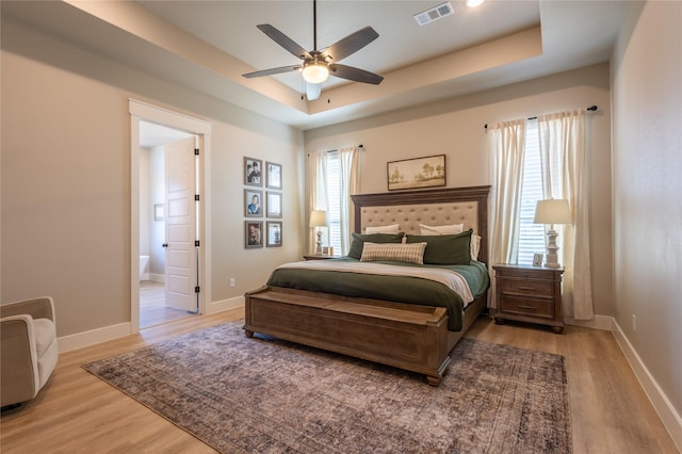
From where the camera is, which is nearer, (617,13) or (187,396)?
(187,396)

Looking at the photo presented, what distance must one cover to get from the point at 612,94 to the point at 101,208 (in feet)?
18.2

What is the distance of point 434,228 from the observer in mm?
4246

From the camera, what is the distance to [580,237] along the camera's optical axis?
354 centimetres

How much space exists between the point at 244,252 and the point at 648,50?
474 cm

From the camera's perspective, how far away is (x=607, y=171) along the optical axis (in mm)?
3473

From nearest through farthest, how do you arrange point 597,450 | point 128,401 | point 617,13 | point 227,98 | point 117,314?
point 597,450 → point 128,401 → point 617,13 → point 117,314 → point 227,98

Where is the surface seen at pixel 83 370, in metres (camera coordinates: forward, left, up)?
(2.55, 2.10, -1.17)

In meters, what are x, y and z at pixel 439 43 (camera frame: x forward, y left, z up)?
(3.66, -1.16, 2.15)

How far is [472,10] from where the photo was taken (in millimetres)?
3100

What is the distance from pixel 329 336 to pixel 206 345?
1.27 m

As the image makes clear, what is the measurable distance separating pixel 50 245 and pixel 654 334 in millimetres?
4826

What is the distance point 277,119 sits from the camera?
5.31 meters

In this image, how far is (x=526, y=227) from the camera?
3.90m

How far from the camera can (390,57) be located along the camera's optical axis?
157 inches

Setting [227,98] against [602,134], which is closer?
[602,134]

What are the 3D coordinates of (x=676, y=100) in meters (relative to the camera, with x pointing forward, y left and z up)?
(1.67, -1.79, 0.67)

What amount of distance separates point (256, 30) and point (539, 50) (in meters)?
3.06

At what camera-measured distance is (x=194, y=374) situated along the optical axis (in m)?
2.44

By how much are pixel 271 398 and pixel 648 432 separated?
219cm

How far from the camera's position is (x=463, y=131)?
14.3 feet

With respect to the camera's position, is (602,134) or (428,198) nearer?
(602,134)

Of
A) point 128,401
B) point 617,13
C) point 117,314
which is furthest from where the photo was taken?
point 117,314
